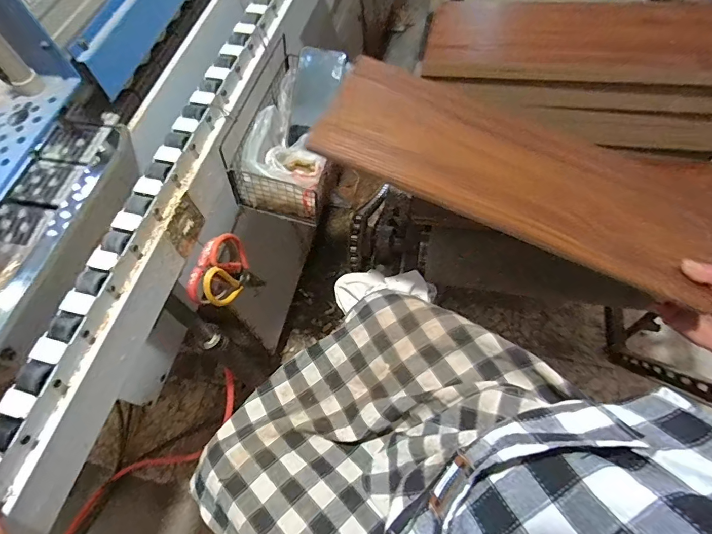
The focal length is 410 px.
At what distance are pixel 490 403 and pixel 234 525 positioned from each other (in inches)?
13.32

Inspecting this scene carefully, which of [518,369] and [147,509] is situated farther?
[147,509]

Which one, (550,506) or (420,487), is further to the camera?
(420,487)

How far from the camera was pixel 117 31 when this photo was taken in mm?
515

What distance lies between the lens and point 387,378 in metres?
0.547

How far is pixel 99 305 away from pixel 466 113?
18.54 inches

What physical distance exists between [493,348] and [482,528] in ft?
0.889

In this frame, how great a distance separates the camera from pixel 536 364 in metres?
0.467

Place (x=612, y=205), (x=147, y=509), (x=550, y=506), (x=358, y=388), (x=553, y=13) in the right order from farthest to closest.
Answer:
(x=147, y=509) → (x=553, y=13) → (x=358, y=388) → (x=612, y=205) → (x=550, y=506)

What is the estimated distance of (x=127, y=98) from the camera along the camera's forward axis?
1.786 ft

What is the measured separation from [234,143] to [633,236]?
528mm

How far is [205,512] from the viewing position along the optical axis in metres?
0.523

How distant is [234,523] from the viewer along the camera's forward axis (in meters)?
0.482

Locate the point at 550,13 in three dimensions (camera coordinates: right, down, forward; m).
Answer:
(0.309, -0.403, 0.658)

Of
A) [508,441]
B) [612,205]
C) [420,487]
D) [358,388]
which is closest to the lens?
[508,441]

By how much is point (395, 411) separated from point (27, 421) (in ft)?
1.233

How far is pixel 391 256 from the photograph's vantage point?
2.392ft

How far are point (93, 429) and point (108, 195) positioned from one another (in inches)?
10.87

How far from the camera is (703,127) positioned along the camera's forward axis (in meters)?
0.654

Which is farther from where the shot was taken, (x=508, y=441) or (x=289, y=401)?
(x=289, y=401)

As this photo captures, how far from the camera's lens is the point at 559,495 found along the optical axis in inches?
9.65

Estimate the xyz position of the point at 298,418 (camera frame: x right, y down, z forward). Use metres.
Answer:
(-0.079, 0.210, 0.556)

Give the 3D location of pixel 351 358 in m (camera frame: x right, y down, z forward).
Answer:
(-0.007, 0.134, 0.588)
